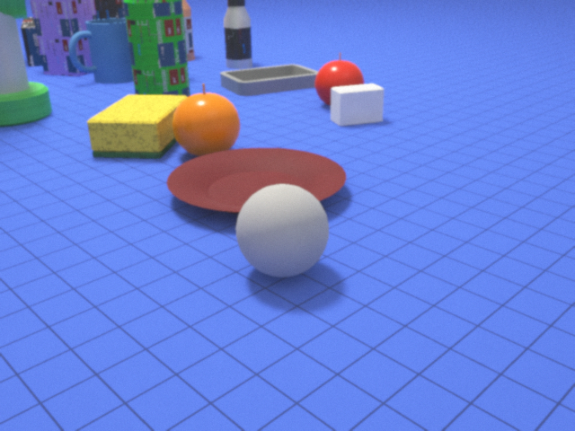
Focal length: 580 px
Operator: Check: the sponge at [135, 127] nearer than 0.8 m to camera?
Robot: Yes.
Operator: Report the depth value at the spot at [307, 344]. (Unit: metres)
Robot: 0.297
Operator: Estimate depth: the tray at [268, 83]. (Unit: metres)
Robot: 0.807
